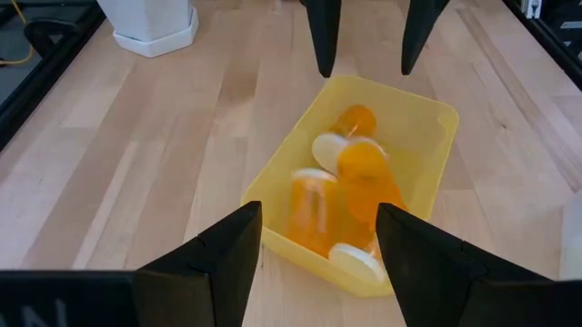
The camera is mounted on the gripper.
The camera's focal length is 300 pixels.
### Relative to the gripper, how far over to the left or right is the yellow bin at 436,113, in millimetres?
Right by 125 mm.

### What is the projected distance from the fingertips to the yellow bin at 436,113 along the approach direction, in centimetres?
18.3 cm.

